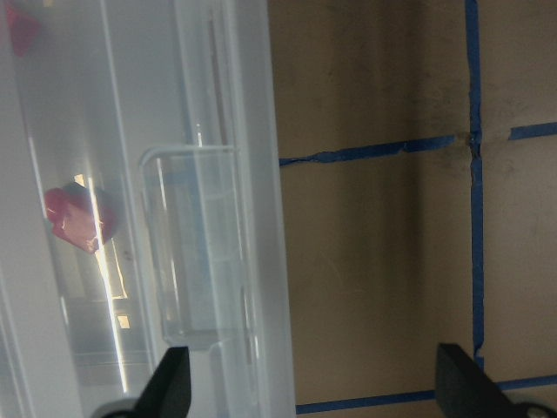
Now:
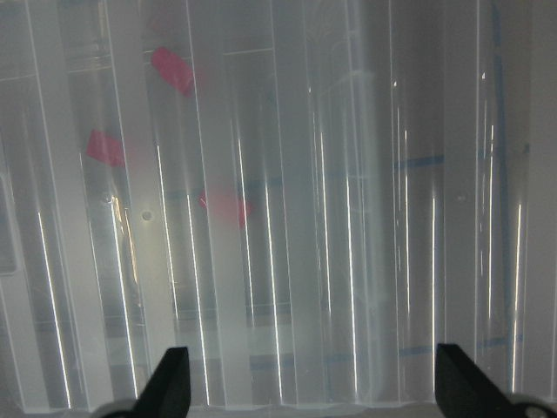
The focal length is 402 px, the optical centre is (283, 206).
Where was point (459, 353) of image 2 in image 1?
on the gripper
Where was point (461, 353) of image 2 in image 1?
on the gripper
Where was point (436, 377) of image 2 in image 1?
on the gripper
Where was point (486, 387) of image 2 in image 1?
on the gripper
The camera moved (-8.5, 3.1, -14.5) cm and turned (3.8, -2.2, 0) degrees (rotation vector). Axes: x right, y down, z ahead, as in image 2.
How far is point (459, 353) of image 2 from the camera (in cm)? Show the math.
Same point in image 1: it moves with the camera, so can't triangulate
Depth by eye ≈ 13.5 cm
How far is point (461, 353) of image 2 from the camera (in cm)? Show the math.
Same point in image 1: it moves with the camera, so can't triangulate
Depth by eye ≈ 13.5 cm
